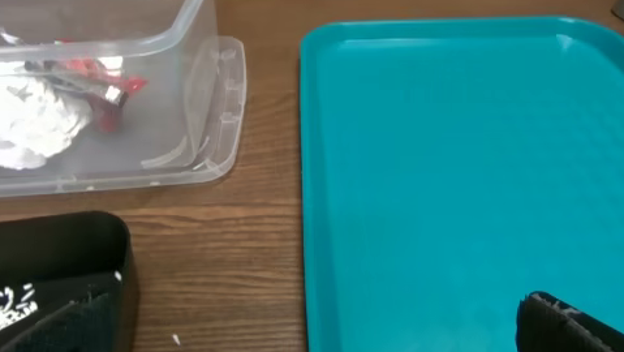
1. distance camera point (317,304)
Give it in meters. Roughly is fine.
0.21
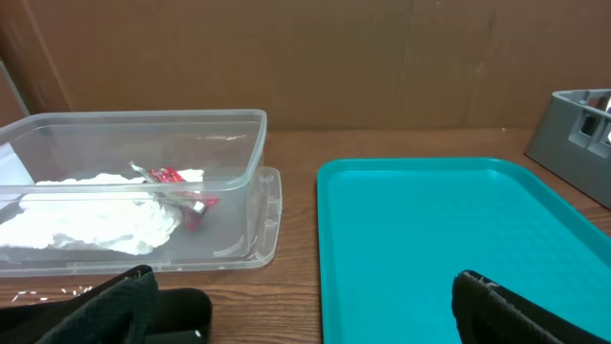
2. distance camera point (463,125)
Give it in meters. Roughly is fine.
0.62
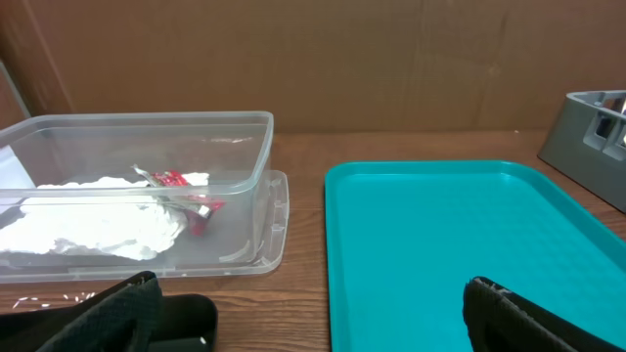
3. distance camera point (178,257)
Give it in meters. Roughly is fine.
0.32
